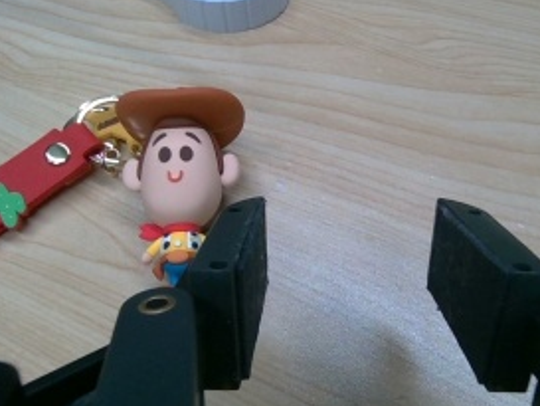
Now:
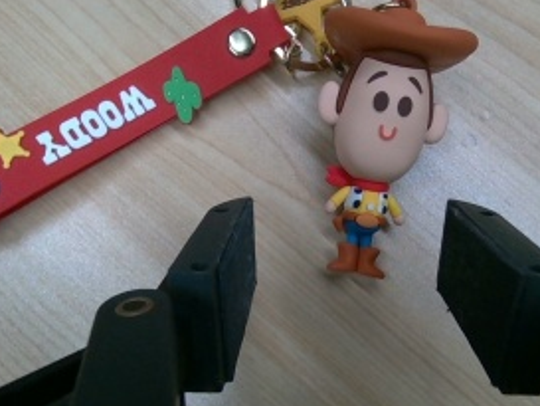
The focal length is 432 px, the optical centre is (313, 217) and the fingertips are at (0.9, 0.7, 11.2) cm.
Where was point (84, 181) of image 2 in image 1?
out of view
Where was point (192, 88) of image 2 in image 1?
[16, 197]
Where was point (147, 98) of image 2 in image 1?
out of view
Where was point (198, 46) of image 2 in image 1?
[18, 165]
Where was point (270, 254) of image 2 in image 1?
[99, 325]
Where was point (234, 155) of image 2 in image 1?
[63, 247]
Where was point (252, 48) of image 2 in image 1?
[68, 156]
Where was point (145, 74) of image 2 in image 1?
out of view
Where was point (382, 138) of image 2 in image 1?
[172, 181]
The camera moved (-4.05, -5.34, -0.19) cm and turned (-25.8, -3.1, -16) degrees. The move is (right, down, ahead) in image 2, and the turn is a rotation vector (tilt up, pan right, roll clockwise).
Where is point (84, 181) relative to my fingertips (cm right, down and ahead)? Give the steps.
Match in image 1: out of view, so can't triangulate
Depth: about 12.5 cm
Right of the camera = (x - centre x) * depth / focal length = (84 - 313) * 12.5 / 432 = -6.6 cm
Down from the camera = (y - centre y) * depth / focal length = (181 - 217) * 12.5 / 432 = -1.0 cm
From the fingertips = (right, down, depth) - fingertips = (-6.6, -1.0, 12.5) - (0.9, 0.7, 11.2) = (-7.5, -1.7, 1.3) cm
Would closing now pinch that exact spot? no
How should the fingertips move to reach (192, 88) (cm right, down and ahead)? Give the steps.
Match in image 1: (16, 197)
Lens distortion: small
Corrected for the turn = (16, 197) rotated by (25.8, 3.1, 16) degrees = (48, -106)
Parallax in y = -106 - 88 = -194 px
Pixels from centre = -106 - 217 = -323 px
Depth = (focal length * move down - pixels from centre * move ahead) / parallax = (432 * (-5.34) - (-323) * (-0.19)) / (-194) = (-2306.88 - 61.37) / (-194) = -2368.25 / (-194) = 12.2 cm
Right of the camera = (x - centre x) * depth / focal length = (192 - 313) * 12.2 / 432 = -3.4 cm
Down from the camera = (y - centre y) * depth / focal length = (88 - 217) * 12.2 / 432 = -3.6 cm
From the fingertips = (right, down, depth) - fingertips = (-3.4, -3.6, 12.2) - (0.9, 0.7, 11.2) = (-4.3, -4.3, 1.0) cm
Would closing now pinch that exact spot? no
